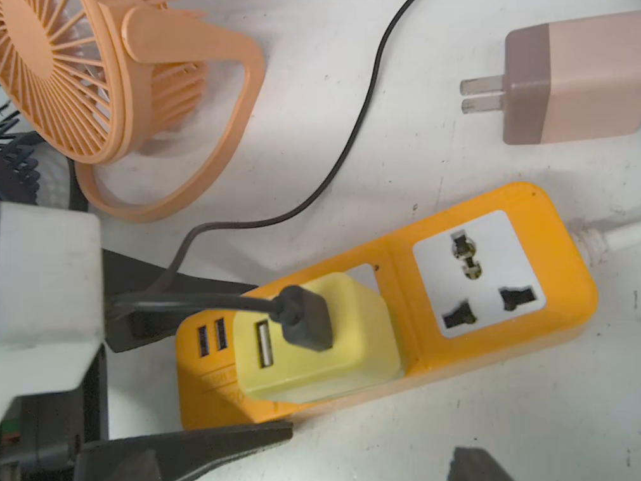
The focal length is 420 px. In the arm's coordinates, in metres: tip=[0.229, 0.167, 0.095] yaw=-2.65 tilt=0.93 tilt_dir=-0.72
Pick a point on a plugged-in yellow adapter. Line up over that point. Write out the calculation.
Plugged-in yellow adapter: pixel (330, 359)
Spot straight below the gripper: (374, 441)
Error right in the picture ~ 0.004 m
Error up in the picture ~ 0.023 m
Picture right, in the arm's axes = (cos(yaw), sin(yaw)) = (cos(-2.65), sin(-2.65)) = (-0.882, -0.472)
Picture up, in the arm's axes = (-sin(yaw), cos(yaw)) = (0.472, -0.882)
Move = error right * picture right + error up * picture up = 0.004 * (-0.882, -0.472) + 0.023 * (0.472, -0.882) = (0.007, -0.022) m
New position = tip + move = (0.229, 0.167) + (0.007, -0.022) = (0.236, 0.145) m
Distance to move = sqrt(0.007**2 + (-0.022)**2) = 0.023 m
Lined up to begin with (within 0.02 m)? 0.023 >= 0.02, so no
